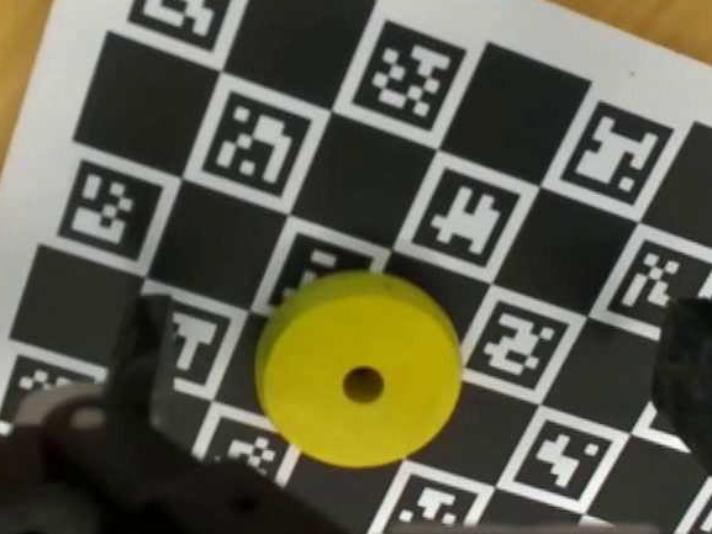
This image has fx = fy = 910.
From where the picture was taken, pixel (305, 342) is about 16 centimeters away.
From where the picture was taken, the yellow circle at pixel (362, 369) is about 17 centimeters away.
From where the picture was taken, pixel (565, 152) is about 16 centimeters away.
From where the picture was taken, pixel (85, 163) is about 15 centimeters away.
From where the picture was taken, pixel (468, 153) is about 16 centimeters away.
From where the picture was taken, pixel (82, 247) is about 16 centimeters away.
